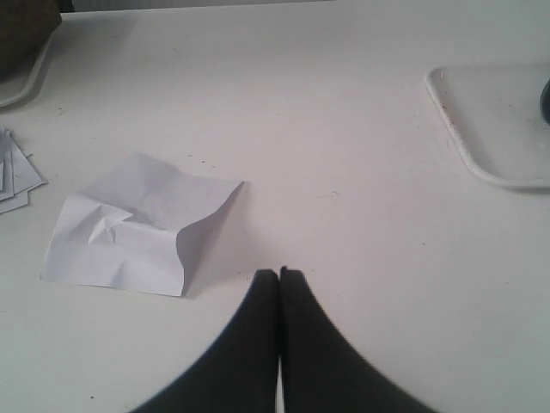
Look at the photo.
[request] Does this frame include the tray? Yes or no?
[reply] yes
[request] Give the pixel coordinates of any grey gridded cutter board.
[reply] not in frame
